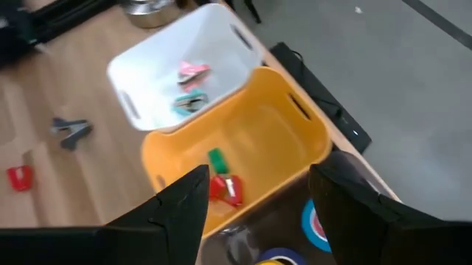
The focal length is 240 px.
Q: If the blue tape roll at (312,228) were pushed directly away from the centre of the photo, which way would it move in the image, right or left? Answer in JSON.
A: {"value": "right"}
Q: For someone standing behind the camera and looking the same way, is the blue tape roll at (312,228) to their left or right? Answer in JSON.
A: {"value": "right"}
